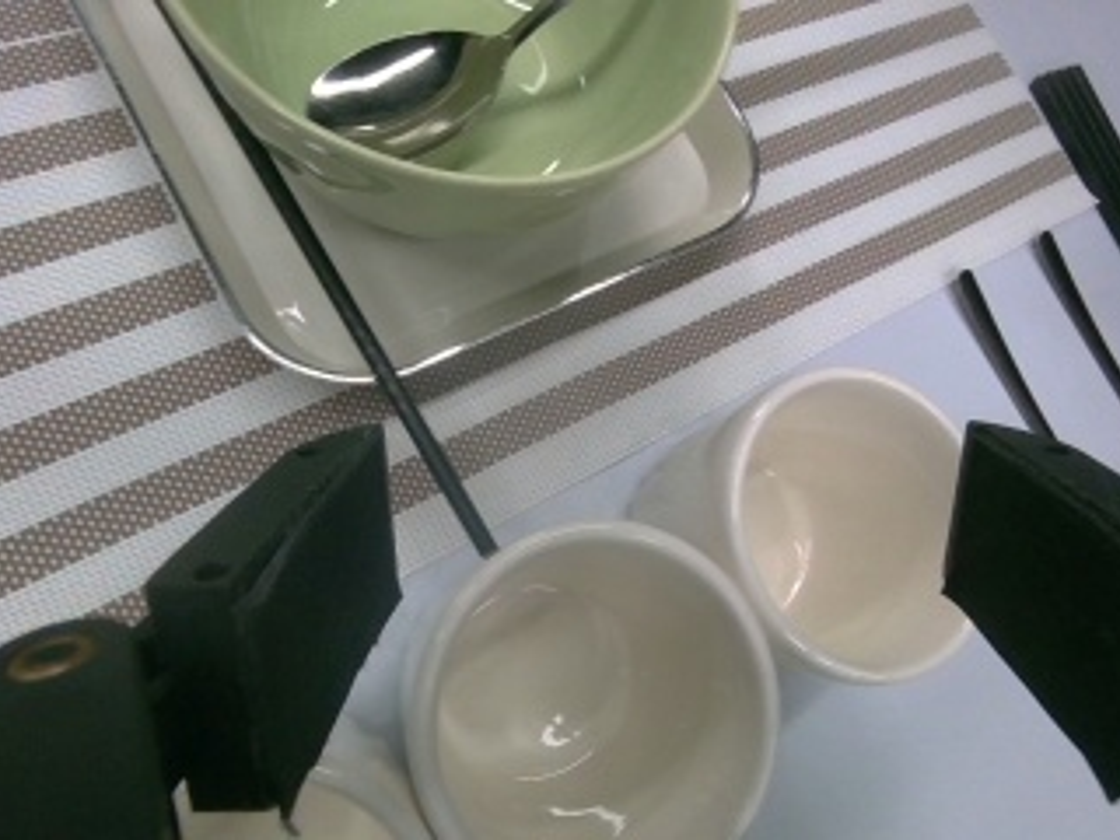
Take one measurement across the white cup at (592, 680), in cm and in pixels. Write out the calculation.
True size ≈ 6.3 cm
Edges: (404, 680), (775, 680)
Size in pixels = 775 - 404 = 371 px
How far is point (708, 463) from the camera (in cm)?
15.3
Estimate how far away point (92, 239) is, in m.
0.181
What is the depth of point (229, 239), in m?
0.189
